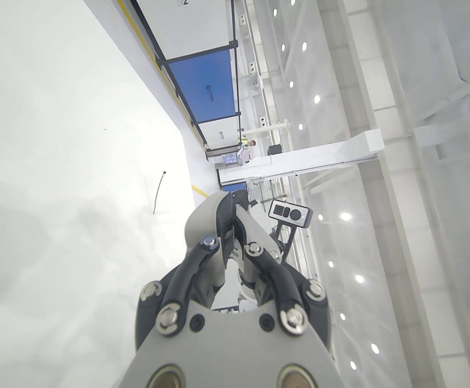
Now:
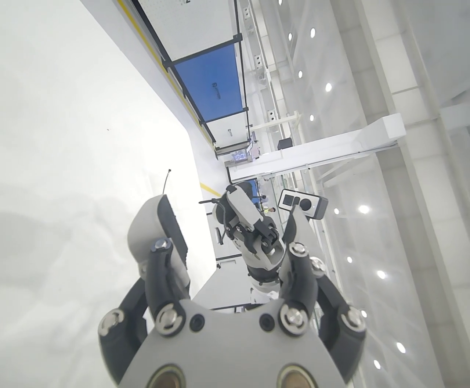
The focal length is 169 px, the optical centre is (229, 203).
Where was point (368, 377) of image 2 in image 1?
[345, 378]
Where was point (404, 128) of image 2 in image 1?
[383, 143]
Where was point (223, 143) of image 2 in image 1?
[214, 145]
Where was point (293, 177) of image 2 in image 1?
[281, 182]
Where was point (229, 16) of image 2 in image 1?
[226, 22]
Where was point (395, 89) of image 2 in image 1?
[376, 106]
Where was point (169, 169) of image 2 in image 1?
[164, 172]
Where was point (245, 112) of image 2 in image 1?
[237, 116]
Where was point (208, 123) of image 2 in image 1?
[199, 124]
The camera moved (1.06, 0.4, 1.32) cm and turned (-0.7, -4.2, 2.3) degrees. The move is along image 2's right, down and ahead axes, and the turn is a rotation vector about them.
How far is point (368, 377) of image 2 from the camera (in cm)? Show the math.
Match in image 1: (345, 378)
Lens distortion: too large to triangulate
Estimated depth ≈ 402.8 cm
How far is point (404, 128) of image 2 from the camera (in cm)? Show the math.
Match in image 1: (383, 143)
Lens distortion: too large to triangulate
Estimated depth ≈ 210.6 cm
